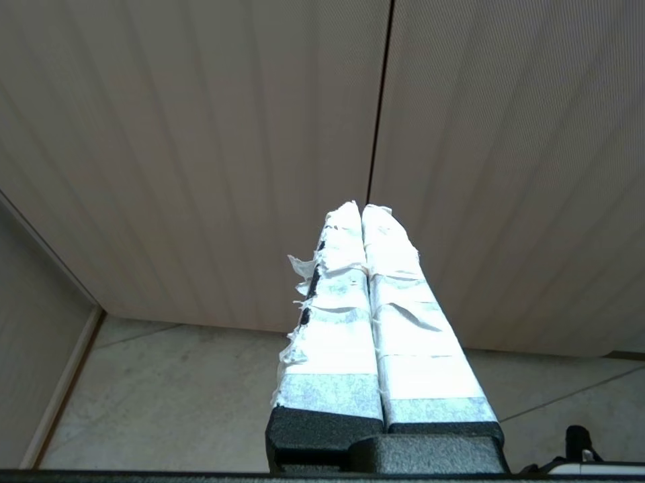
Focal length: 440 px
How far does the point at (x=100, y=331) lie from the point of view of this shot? approx. 81.3 centimetres
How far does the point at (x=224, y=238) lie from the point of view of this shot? approx. 54.3 centimetres
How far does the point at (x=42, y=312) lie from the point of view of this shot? approx. 67.0 centimetres
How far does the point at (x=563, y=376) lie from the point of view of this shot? approx. 76.1 centimetres
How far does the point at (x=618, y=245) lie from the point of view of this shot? approx. 48.2 centimetres
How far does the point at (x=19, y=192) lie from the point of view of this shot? approx. 51.1 centimetres
